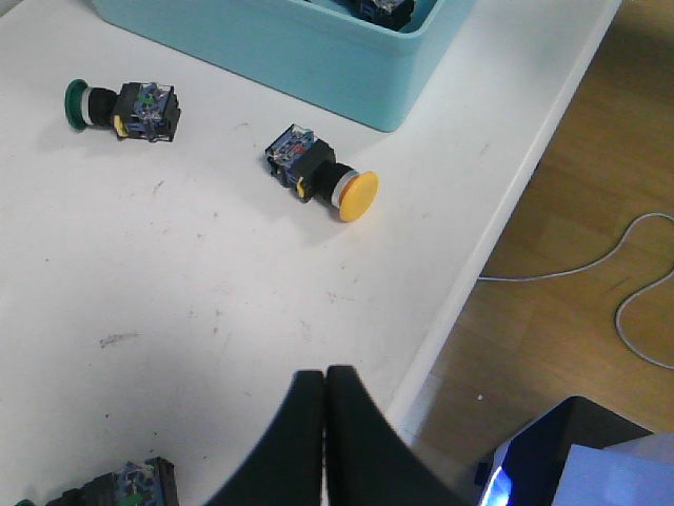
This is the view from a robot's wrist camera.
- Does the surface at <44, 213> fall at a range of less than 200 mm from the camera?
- No
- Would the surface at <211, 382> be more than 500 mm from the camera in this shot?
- No
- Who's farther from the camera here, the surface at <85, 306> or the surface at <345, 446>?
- The surface at <85, 306>
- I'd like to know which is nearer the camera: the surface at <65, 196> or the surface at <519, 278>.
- The surface at <65, 196>
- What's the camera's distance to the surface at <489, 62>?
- 428 mm
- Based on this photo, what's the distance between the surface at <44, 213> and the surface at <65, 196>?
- 18 mm
